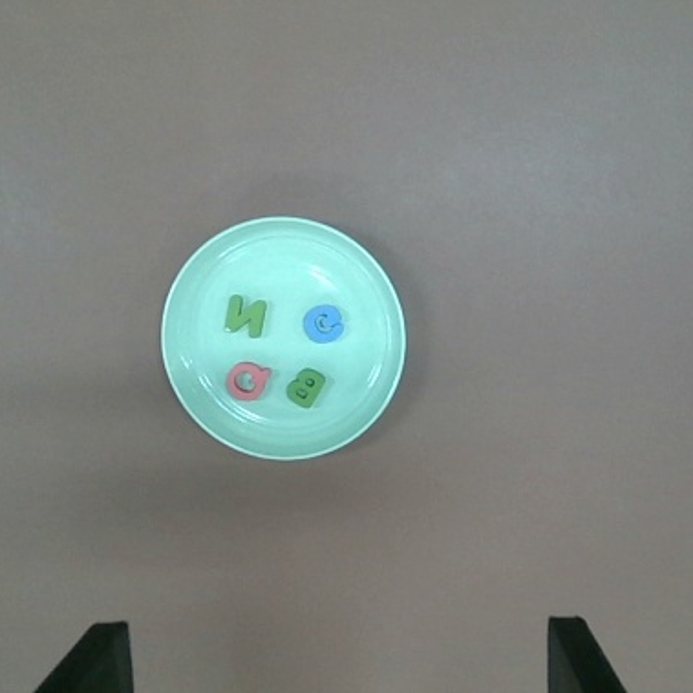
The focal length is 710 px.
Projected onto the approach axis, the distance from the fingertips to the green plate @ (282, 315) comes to 17.3 inches.
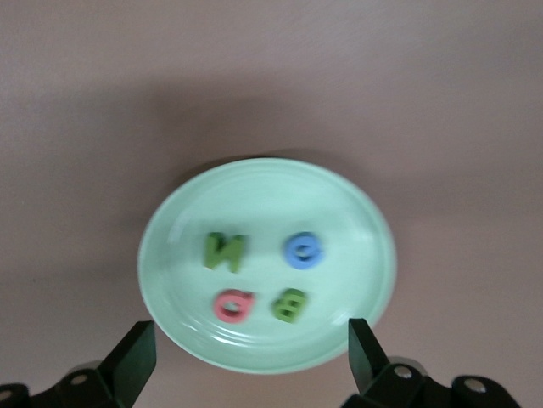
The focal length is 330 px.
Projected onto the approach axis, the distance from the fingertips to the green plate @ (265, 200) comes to 3.8 inches.
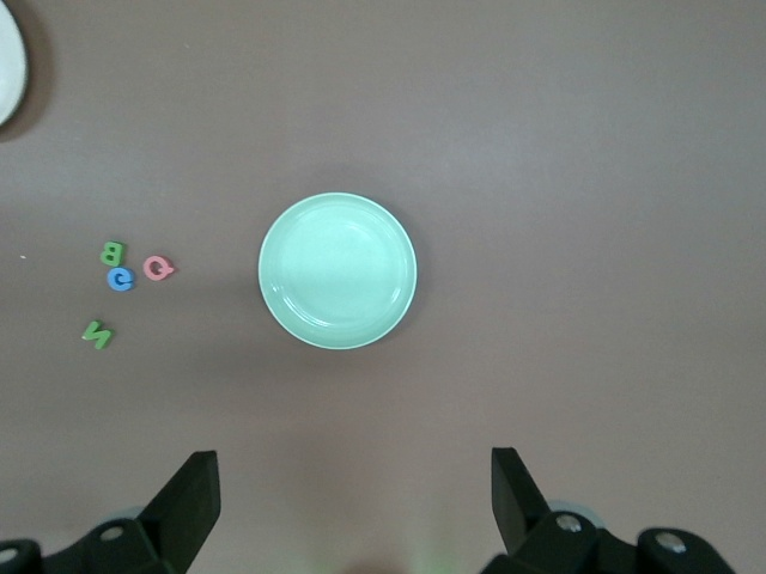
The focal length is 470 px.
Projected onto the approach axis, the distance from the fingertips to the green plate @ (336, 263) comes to 17.5 inches.
